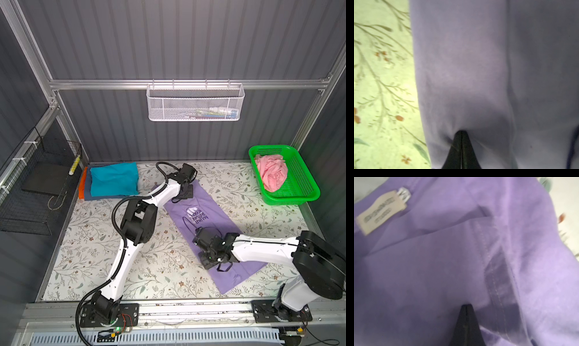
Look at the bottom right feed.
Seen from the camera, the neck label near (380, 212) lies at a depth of 3.5 inches.
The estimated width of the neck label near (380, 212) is 0.7 inches.
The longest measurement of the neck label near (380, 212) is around 1.6 inches.
